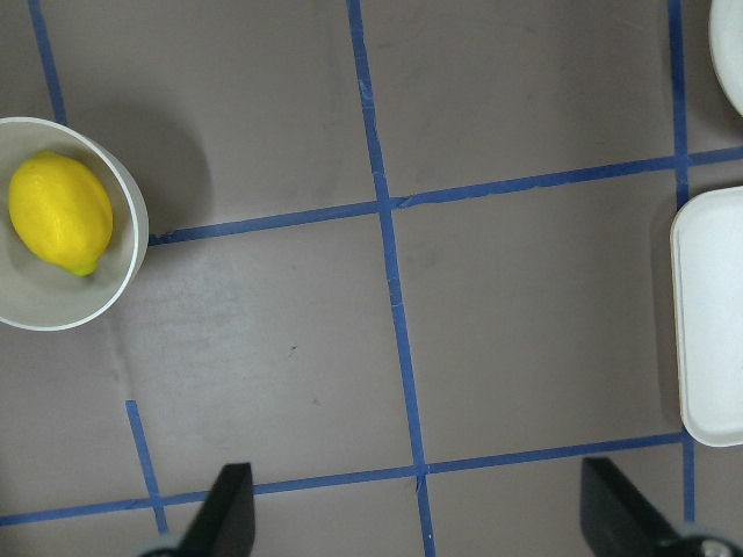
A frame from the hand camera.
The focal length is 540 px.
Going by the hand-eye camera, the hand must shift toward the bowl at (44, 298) up.
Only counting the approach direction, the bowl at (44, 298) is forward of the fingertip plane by 10.3 in.
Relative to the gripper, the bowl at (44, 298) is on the left.
